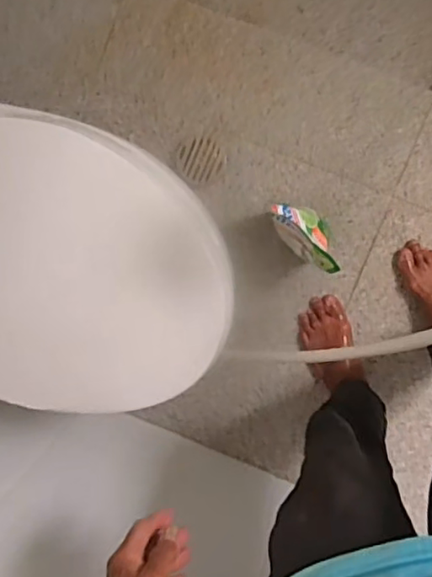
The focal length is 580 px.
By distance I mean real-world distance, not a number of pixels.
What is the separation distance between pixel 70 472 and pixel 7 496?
9.7cm

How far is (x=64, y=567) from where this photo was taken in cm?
89.3

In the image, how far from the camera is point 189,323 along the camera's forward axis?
2.415 ft

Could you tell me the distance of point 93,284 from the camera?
0.762 m

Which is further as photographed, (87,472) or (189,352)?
(87,472)

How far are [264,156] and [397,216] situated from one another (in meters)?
0.269

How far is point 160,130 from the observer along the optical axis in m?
1.087

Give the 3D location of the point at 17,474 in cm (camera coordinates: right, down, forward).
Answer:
(-29.9, 27.6, 94.7)

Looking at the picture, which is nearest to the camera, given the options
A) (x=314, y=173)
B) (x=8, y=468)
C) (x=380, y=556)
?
(x=380, y=556)

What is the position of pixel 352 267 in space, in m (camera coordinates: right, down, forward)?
(0.256, -0.042, 1.078)

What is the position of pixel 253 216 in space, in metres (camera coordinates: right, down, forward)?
(0.070, -0.138, 1.087)

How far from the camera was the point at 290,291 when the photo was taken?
1101 mm

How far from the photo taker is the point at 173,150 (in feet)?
3.557

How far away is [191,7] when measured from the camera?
1.020 m

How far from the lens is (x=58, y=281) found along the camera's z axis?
0.770 metres

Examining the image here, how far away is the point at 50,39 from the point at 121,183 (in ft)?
1.836

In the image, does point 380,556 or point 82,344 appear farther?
point 82,344

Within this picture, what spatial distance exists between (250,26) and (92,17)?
1.004ft

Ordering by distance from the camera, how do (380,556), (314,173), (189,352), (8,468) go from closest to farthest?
(380,556) → (189,352) → (8,468) → (314,173)

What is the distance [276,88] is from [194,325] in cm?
52.5

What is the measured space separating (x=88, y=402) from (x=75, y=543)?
25.8 cm

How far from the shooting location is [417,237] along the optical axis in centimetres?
104.3
